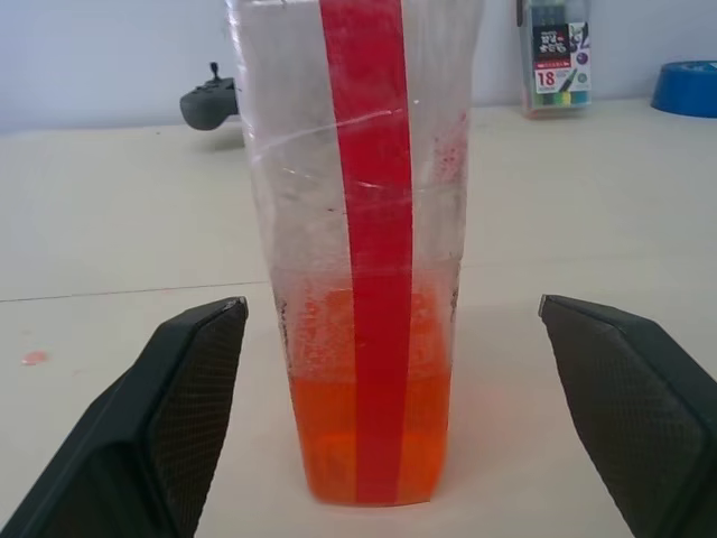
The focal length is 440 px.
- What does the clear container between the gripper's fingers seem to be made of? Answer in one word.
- Plastic
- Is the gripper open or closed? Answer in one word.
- Open
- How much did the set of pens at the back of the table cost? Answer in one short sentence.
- I can't tell the price of the pens from the photo.
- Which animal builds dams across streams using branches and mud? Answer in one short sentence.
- Beavers build dams across streams using branches and mud.
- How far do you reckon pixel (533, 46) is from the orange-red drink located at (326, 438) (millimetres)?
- 505mm
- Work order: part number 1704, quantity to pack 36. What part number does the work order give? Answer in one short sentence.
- The work order gives part number 1704.
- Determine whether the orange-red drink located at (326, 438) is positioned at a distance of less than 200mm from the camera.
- Yes
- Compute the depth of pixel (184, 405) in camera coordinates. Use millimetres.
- 68mm
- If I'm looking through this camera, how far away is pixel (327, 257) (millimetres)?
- 93mm
